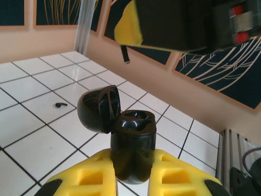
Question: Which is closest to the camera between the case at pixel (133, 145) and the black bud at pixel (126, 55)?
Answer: The closer one is the case.

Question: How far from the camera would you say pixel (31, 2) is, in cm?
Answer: It's about 54 centimeters away.

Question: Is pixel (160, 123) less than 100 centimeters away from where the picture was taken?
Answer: yes

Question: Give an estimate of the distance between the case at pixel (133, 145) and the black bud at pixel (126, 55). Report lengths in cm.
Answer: Close to 12 centimeters.

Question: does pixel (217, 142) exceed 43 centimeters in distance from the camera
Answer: yes

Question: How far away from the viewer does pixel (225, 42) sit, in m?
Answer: Depth: 0.10 meters.

